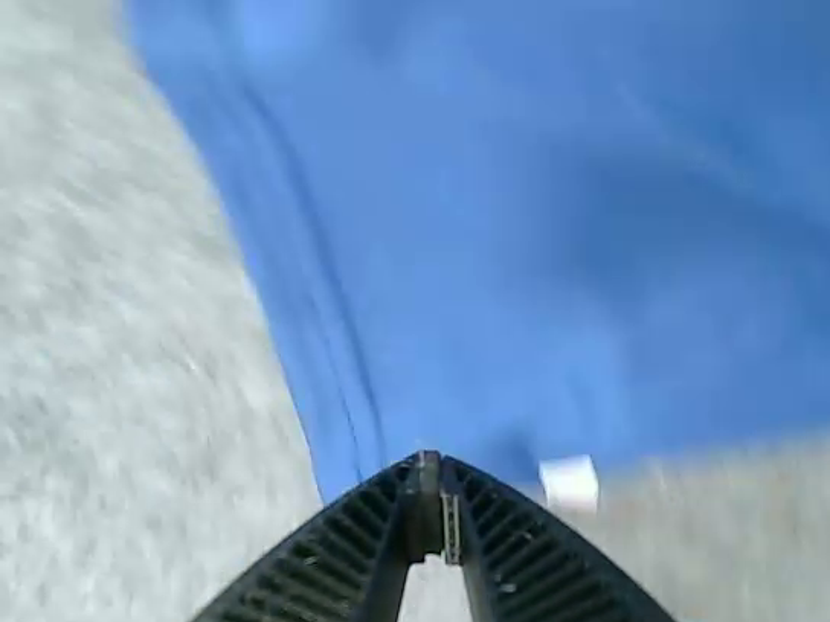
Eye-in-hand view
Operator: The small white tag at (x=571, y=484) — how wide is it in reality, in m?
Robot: Roughly 0.014 meters.
